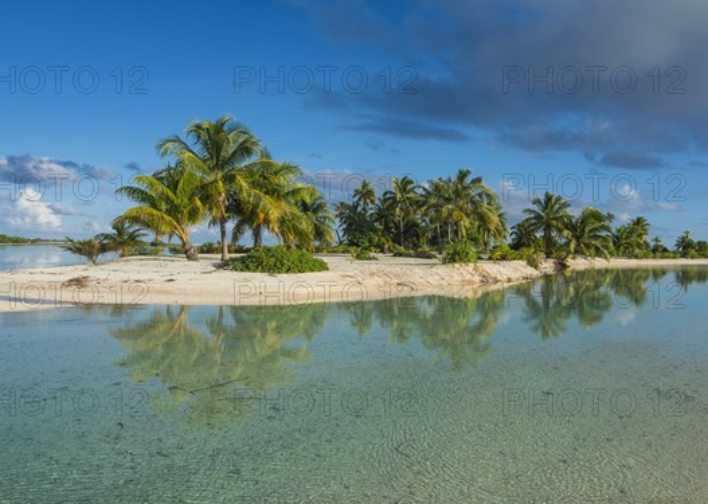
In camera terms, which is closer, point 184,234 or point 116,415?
point 116,415

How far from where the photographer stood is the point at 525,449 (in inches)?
241

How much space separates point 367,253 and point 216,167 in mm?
15657

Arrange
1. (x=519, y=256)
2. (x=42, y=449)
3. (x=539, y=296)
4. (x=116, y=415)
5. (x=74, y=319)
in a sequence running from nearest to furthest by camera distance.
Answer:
(x=42, y=449) < (x=116, y=415) < (x=74, y=319) < (x=539, y=296) < (x=519, y=256)

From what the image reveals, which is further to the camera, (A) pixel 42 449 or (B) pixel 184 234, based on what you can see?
(B) pixel 184 234

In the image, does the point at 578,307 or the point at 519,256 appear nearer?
the point at 578,307

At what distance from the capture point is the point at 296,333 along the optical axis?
1358 centimetres

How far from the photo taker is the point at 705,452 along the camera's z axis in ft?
20.1

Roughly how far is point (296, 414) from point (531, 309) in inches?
613

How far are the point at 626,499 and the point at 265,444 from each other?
4.31 metres

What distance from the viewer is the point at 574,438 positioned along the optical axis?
6476 mm

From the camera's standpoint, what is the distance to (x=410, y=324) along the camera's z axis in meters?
15.7

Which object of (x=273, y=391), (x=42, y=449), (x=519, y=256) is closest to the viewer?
(x=42, y=449)

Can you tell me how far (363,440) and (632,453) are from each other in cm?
355

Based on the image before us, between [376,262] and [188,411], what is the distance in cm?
2868

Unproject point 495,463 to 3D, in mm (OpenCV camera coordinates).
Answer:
(1757, 2621, 5763)

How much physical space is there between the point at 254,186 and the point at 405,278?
11.9 meters

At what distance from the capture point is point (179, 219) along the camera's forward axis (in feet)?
97.8

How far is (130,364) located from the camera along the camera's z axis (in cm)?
988

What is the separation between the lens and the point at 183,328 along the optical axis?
544 inches

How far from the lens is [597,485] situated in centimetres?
527

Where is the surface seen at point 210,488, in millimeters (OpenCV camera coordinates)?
(-1553, 2559, 5102)

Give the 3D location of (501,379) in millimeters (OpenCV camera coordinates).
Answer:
(3019, 2600, 9412)
